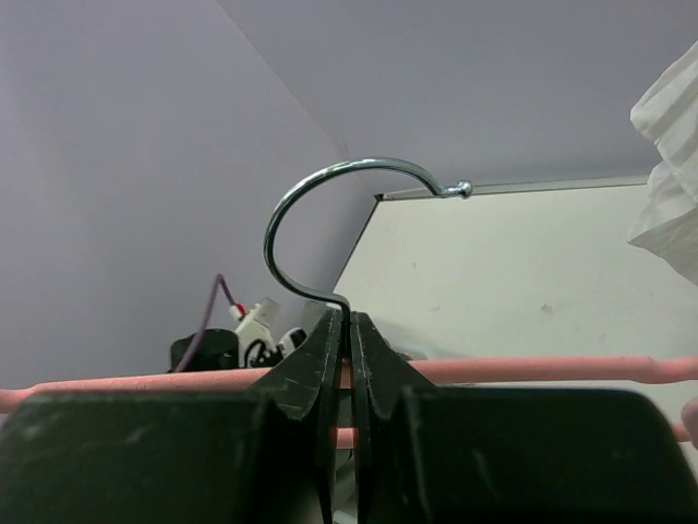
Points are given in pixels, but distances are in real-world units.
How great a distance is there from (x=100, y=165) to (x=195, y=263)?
0.233 m

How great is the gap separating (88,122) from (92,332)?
335 millimetres

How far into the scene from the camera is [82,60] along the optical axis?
661mm

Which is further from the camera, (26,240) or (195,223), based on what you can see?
(195,223)

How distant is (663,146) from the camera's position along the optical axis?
0.321 m

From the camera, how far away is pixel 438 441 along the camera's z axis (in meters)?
0.034

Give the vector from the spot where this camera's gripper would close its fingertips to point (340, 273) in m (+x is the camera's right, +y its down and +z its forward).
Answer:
(-0.012, 0.013, 0.929)

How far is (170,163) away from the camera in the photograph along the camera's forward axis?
2.531 ft

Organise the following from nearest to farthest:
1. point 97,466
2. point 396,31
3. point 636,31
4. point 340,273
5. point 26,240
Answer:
point 97,466 < point 636,31 < point 26,240 < point 396,31 < point 340,273

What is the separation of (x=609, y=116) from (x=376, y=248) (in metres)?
0.526

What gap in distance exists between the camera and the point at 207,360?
441 mm

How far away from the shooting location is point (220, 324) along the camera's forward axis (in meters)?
0.859

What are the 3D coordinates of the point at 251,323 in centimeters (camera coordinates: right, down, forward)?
(-12.0, 7.9, 54.1)

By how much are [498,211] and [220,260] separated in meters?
0.568

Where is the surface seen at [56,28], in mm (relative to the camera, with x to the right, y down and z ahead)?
(-434, -346, 635)

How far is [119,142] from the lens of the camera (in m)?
0.706

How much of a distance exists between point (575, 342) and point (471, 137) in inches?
17.15

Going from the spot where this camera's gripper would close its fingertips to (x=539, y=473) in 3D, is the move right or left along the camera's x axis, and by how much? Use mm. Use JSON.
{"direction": "right", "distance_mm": 17}

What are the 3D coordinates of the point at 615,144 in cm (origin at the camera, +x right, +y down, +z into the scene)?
(45.5, -19.6, 71.9)

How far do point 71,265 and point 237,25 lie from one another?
55.9 cm

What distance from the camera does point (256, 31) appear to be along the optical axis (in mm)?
850

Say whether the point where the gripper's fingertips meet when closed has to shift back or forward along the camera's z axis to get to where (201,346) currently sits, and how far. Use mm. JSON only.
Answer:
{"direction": "forward", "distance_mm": 298}

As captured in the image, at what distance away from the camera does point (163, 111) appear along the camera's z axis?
2.483 ft

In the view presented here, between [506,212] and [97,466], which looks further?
[506,212]

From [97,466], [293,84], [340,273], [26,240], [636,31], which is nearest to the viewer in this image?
[97,466]

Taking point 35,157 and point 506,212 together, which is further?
point 506,212

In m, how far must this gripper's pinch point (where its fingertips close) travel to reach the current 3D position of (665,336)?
0.601
